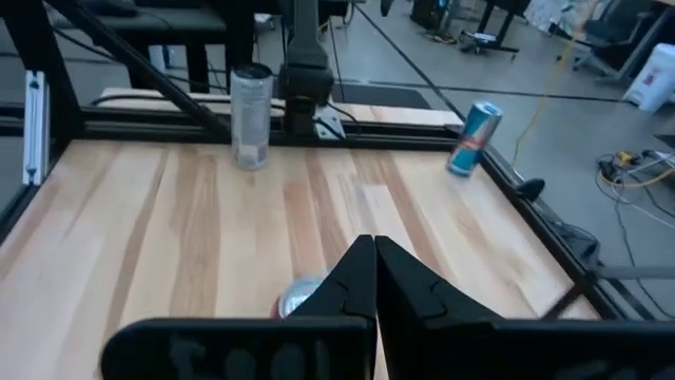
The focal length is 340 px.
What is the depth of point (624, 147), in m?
2.983
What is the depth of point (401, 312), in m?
0.071
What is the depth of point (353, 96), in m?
2.809
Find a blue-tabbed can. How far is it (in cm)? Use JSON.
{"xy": [483, 117], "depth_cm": 57.1}
